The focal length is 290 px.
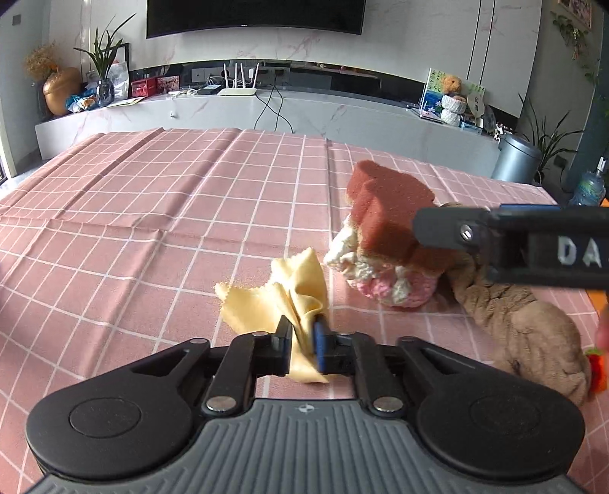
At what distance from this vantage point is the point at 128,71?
4.268ft

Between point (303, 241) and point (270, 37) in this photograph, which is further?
point (270, 37)

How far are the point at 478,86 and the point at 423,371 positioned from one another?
1834 millimetres

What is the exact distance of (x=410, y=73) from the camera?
4.201ft

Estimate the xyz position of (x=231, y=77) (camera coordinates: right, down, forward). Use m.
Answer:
(-0.409, -0.976, 1.326)

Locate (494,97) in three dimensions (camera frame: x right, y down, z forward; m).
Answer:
(1.159, -0.954, 1.262)

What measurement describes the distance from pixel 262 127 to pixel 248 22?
1.976 feet

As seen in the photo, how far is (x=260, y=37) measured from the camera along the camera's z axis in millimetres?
1211

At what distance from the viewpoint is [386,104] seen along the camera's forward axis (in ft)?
4.484

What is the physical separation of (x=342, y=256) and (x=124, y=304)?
0.173 m

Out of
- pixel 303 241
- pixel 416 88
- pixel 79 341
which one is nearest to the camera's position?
pixel 79 341

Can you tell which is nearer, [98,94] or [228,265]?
[228,265]

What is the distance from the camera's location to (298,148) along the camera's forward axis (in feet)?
1.453

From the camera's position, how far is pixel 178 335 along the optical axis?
17.7 cm

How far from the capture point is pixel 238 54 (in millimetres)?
1280

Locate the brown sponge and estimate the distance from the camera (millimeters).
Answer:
(388, 212), 179 millimeters

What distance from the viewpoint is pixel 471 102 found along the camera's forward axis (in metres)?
1.252

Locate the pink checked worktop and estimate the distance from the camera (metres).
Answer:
(152, 212), 0.280 metres

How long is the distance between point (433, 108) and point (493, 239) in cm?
167.4
